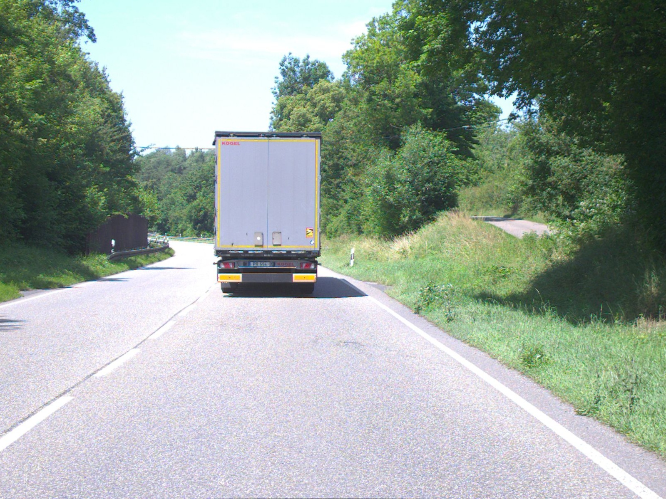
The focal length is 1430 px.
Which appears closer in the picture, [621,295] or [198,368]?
[198,368]

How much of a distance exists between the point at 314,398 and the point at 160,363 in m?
4.24

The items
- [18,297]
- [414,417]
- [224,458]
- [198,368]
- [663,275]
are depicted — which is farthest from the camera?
[18,297]

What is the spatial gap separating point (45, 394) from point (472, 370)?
16.7 ft

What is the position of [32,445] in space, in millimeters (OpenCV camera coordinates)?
(-2157, 1401, 10211)

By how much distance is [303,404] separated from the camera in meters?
12.9

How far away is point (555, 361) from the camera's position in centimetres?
1542

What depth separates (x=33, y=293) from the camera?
3444 centimetres

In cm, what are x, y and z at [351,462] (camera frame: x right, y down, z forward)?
(13, 143, 964)

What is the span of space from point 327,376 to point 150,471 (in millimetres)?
6408

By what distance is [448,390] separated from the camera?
1414cm

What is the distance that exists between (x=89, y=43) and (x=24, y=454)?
216 ft

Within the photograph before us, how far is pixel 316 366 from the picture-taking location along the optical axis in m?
16.7

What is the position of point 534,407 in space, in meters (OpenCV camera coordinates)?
(1.80, 1.41, 12.82)

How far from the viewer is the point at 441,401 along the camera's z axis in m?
13.2

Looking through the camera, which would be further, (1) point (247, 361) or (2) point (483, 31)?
(2) point (483, 31)

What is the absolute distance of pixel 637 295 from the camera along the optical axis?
2493 cm

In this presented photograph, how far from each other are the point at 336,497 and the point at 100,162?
72.1 meters

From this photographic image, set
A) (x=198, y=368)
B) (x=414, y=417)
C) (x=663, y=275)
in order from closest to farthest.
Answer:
(x=414, y=417) < (x=198, y=368) < (x=663, y=275)

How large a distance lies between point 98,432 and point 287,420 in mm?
1657

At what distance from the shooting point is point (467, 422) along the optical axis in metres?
11.7

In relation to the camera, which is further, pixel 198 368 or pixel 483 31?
pixel 483 31

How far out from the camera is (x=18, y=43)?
147 ft
